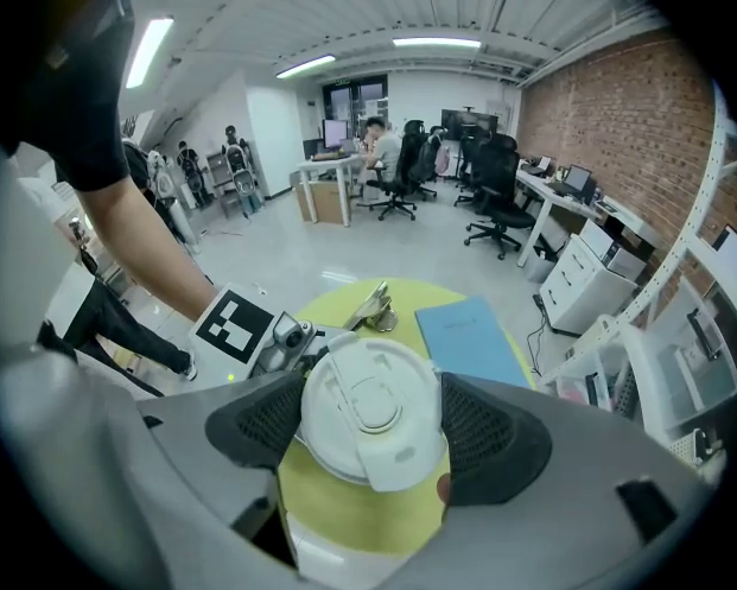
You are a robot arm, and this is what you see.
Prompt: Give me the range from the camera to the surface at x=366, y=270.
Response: 1.597 metres.

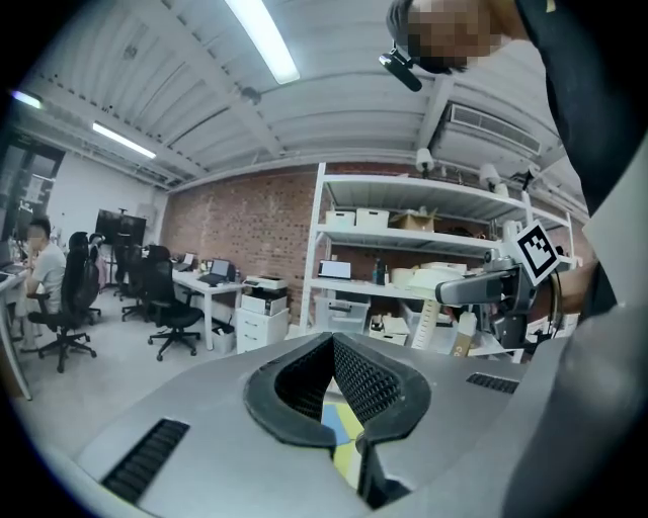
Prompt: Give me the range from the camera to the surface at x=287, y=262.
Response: 1.906 metres.

